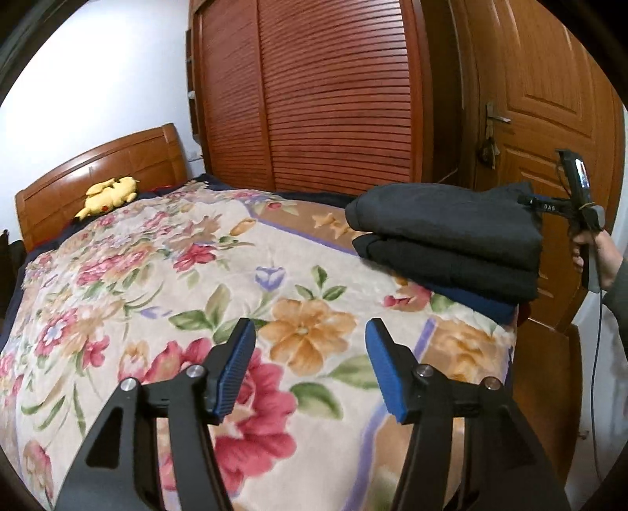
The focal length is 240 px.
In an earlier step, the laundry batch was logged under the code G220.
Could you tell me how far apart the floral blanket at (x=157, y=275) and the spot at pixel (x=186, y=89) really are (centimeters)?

Approx. 176.9 cm.

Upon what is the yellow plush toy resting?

The yellow plush toy is resting on the bed, near the headboard.

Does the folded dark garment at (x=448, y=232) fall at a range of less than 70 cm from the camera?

Yes.

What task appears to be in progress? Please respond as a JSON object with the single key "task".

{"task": "folding and stacking clothes"}

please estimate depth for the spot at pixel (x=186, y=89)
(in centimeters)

Approx. 139.5 cm.

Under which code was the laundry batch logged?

The laundry batch was logged under the code G220.

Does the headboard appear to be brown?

Yes, it does.

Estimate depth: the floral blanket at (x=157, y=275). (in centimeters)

Approx. 55.8 cm.

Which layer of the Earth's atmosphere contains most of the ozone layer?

The stratosphere contains most of the ozone layer.

